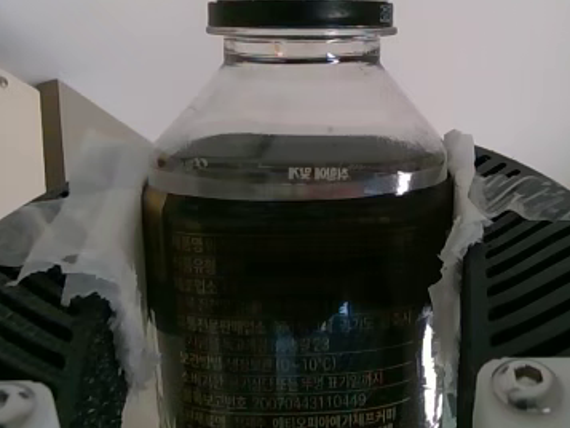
What's the distance between the bottle seen at (305, 309) and pixel (233, 301)?
0.4 inches
Work out how far pixel (399, 227) is from pixel (205, 355).
a: 14.8 inches
b: 1.5 inches
c: 6.9 inches
d: 3.2 inches
b
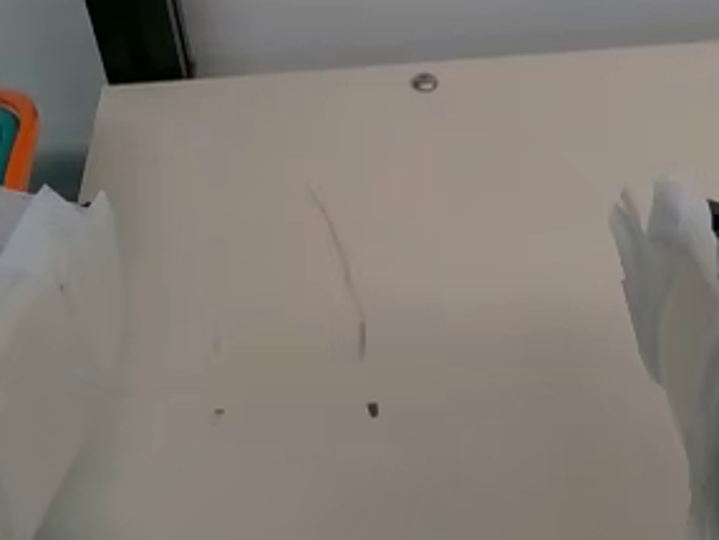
What's the distance between pixel (162, 23) and pixel (629, 397)?
a: 12.2 inches
b: 7.2 inches
a
Work out how far pixel (314, 331) is from pixel (377, 162).
a: 8.6 inches
b: 1.0 inches
c: 4.2 inches
d: 2.0 inches
c
